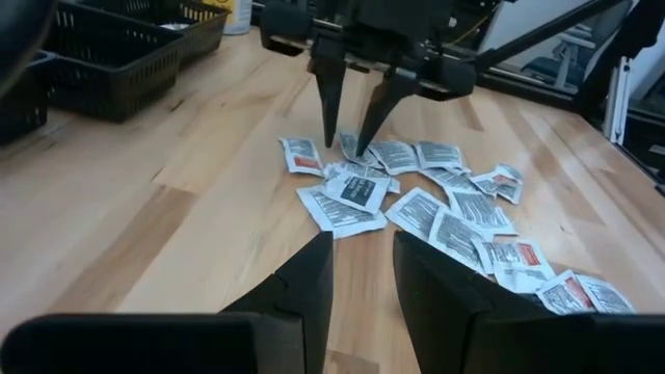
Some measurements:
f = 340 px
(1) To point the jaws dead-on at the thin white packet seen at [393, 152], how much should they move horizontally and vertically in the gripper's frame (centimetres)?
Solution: 4.7 centimetres right and 2.4 centimetres down.
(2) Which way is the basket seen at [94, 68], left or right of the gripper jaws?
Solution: Left.
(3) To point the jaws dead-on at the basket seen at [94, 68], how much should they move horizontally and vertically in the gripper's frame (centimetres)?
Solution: 18.2 centimetres left and 5.6 centimetres up.
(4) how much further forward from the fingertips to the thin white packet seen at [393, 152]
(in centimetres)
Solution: 23.3 centimetres.
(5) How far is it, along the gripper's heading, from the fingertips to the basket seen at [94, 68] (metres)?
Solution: 0.155 metres.
